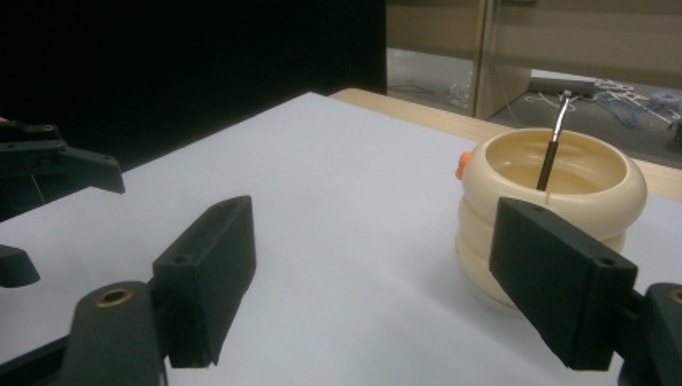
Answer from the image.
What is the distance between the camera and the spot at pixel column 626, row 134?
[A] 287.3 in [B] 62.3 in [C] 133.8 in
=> [B]
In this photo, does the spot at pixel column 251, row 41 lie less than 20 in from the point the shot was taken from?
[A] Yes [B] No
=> [B]
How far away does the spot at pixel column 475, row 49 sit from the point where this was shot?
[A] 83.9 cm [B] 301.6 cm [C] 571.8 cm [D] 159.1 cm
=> [D]
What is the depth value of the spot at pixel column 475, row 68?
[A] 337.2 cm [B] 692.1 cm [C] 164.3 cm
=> [C]
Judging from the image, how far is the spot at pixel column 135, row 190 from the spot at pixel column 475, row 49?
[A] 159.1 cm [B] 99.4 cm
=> [A]
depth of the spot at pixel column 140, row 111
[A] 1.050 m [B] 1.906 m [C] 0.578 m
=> [A]
